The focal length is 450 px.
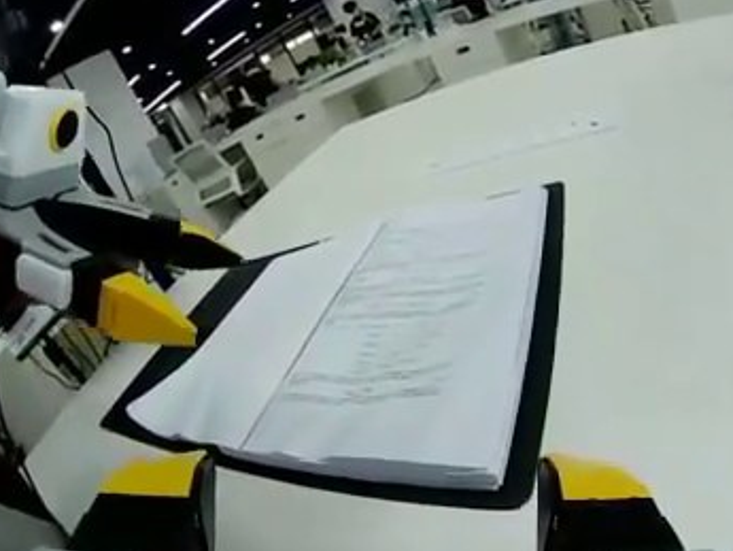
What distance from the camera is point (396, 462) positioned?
0.220m

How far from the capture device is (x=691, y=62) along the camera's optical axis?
1.667ft

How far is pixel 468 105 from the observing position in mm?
821

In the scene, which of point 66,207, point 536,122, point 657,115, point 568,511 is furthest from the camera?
point 536,122

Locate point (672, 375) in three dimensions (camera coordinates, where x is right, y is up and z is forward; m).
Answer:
(0.158, -0.052, 0.189)

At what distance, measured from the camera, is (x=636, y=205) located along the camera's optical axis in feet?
1.036

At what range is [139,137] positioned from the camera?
4261mm

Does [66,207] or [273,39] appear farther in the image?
[273,39]

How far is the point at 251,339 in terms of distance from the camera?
0.432 metres

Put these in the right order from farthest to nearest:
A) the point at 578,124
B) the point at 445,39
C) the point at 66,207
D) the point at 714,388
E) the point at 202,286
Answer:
the point at 445,39 → the point at 202,286 → the point at 578,124 → the point at 66,207 → the point at 714,388

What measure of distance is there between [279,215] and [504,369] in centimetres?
60.8

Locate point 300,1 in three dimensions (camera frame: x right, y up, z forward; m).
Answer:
(-0.915, 3.791, 5.345)

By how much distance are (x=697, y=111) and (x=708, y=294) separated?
0.314 meters

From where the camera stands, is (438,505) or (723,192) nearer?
(438,505)

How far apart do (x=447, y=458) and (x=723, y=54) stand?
2.434ft

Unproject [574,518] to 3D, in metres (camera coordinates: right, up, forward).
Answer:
(0.042, -0.049, 0.074)

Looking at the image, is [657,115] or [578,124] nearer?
[657,115]

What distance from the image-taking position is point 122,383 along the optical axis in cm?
52.0

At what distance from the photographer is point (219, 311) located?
55.1 centimetres

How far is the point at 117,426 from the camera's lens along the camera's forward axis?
1.409 ft

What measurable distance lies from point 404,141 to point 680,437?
715 mm

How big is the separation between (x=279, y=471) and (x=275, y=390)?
0.074 m

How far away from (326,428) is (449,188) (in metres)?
0.346
